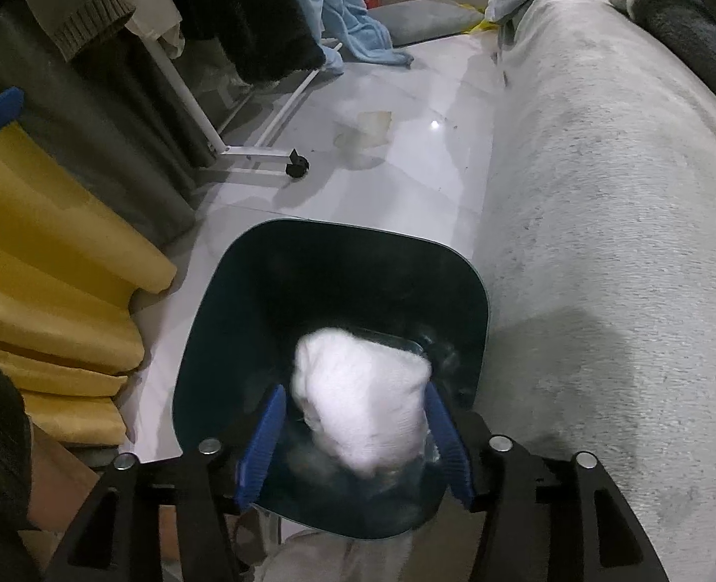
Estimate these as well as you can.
ok so point (209, 456) and the trash bin at (335, 248), which one is further away from the camera in this shot
the trash bin at (335, 248)
ok so the floor at (406, 167) and the crumpled white tissue wad at (363, 398), which one is further away from the camera in this shot
the floor
ok so point (321, 54) and point (266, 185), which one is further away from the camera in this shot
point (266, 185)
ok so point (98, 372) and point (503, 321), which one is further away from the camera in this shot
point (98, 372)
depth from camera for point (119, 325)
Roughly is fine.
50 cm
What's the distance from my viewpoint to point (129, 369)? Roughly is fine.
51 cm
